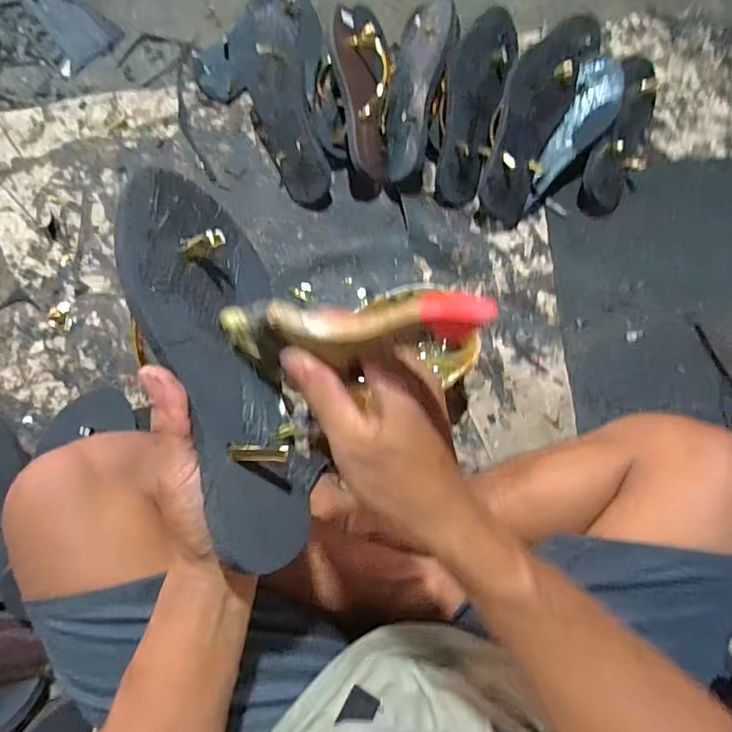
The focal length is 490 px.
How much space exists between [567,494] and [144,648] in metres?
0.354

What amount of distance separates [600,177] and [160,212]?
23.71 inches

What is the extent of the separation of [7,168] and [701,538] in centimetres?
93.7

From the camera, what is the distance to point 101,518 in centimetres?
35.5

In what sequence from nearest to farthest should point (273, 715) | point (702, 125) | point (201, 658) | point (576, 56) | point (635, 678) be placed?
point (635, 678), point (201, 658), point (273, 715), point (576, 56), point (702, 125)

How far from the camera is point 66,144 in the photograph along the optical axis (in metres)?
0.710

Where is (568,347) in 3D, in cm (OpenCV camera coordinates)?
(26.6, -2.5, 64.4)

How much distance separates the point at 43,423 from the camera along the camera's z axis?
0.620m

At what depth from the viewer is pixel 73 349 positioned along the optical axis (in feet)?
2.089

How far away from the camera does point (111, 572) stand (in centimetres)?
34.6

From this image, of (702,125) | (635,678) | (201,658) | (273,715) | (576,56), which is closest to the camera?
(635,678)

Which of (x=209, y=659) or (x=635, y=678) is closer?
(x=635, y=678)

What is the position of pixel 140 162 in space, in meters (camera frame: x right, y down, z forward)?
(-0.326, -0.294, 0.702)

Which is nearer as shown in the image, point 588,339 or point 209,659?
point 209,659

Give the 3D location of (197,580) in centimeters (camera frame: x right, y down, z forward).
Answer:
(-9.9, 12.6, 29.0)

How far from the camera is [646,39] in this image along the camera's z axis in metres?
0.753

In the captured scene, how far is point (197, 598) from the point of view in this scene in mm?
292

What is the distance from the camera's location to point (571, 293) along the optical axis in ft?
2.146

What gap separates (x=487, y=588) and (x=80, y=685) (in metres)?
0.298

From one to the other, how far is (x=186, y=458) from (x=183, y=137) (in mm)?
612

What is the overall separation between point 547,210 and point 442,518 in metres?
0.555

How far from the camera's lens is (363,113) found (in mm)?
658

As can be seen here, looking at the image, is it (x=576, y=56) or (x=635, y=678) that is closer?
(x=635, y=678)
